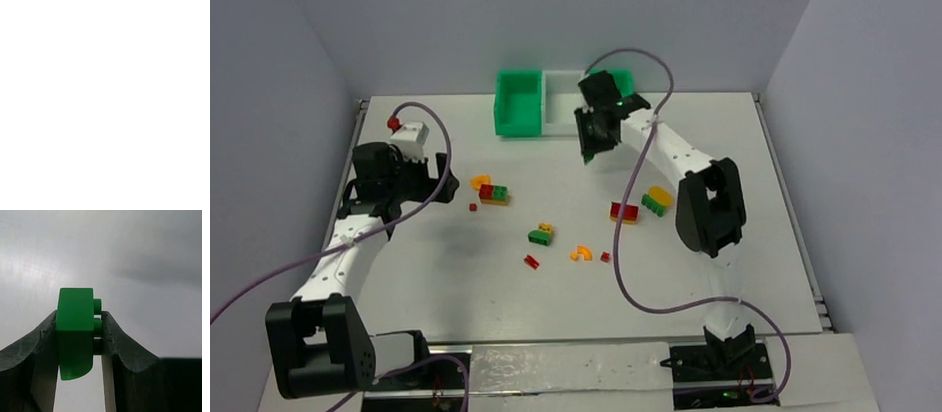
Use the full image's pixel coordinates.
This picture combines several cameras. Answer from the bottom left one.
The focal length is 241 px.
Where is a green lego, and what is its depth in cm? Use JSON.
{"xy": [75, 330], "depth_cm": 12.1}
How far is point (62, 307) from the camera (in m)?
0.13
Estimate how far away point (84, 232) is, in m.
0.22
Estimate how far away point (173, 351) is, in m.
0.25
